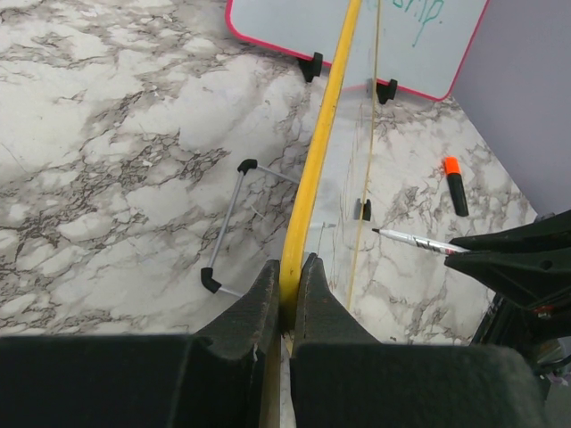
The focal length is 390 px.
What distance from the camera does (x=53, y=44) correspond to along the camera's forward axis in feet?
1.250

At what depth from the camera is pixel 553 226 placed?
289mm

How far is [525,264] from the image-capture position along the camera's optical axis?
0.947 ft

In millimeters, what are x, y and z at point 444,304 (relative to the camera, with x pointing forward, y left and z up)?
(510, -217, -123)

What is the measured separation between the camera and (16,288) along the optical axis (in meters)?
0.290

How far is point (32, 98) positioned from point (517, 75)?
0.770m

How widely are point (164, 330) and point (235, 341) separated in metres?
0.278

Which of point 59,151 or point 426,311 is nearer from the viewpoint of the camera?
point 59,151

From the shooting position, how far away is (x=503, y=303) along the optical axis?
561 mm

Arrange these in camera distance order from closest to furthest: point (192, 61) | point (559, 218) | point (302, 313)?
point (302, 313) → point (559, 218) → point (192, 61)

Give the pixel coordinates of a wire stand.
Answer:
(228, 223)

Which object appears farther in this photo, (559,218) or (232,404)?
(559,218)

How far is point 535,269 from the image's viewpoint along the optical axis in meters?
0.283

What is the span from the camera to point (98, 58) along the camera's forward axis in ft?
1.309

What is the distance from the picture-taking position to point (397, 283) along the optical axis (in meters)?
0.481

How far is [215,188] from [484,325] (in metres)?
0.422

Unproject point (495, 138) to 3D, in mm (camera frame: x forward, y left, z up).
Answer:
(782, -442, 159)

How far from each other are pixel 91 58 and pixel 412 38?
449mm
